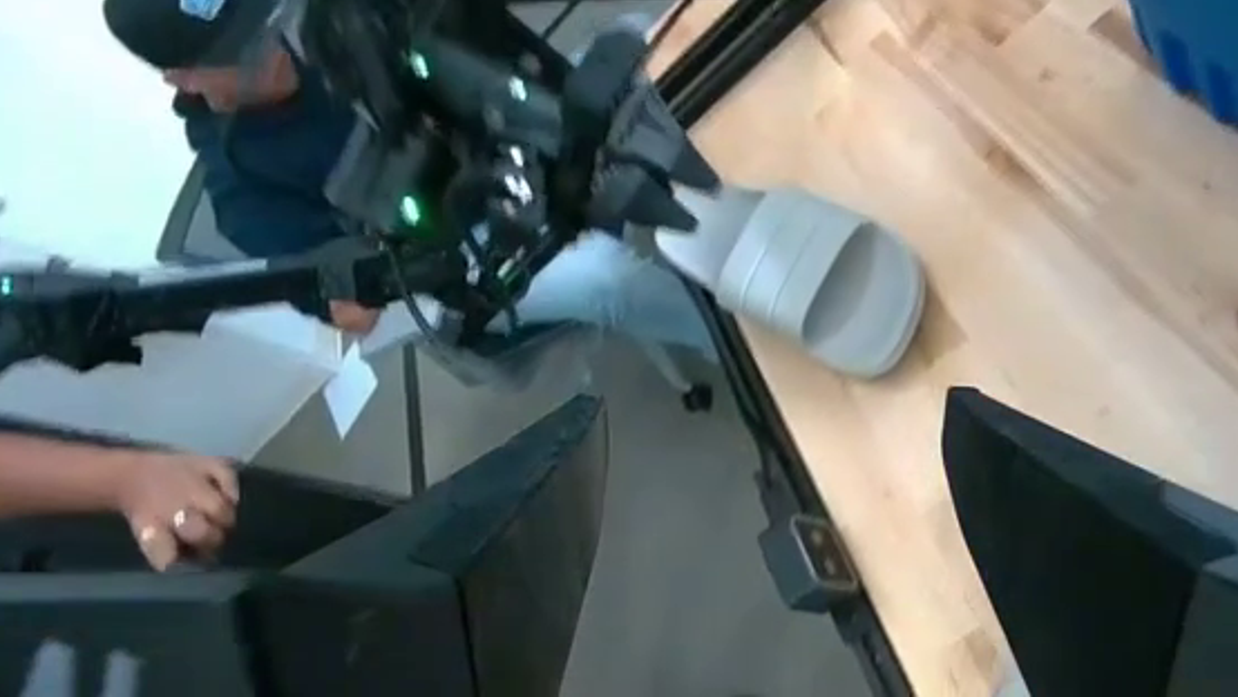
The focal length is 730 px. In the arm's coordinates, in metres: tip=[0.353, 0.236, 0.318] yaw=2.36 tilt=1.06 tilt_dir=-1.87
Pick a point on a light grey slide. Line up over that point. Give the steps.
Light grey slide: at (803, 269)
Spot straight below the gripper: (1200, 616)
Offset right in the picture ≈ -0.155 m
Offset up in the picture ≈ 0.215 m
Picture right, in the arm's axes = (cos(yaw), sin(yaw)) = (cos(2.36), sin(2.36)) = (-0.710, 0.704)
Picture up, in the arm's axes = (-sin(yaw), cos(yaw)) = (-0.704, -0.710)
Move = offset right × picture right + offset up × picture up = -0.155 × (-0.710, 0.704) + 0.215 × (-0.704, -0.710) = (-0.041, -0.262) m
New position = tip + move = (0.353, 0.236) + (-0.041, -0.262) = (0.312, -0.026) m
Length of the move = √((-0.041)² + (-0.262)²) = 0.265 m
Lined up to begin with (within 0.02 m)? 0.265 ≥ 0.02, so no
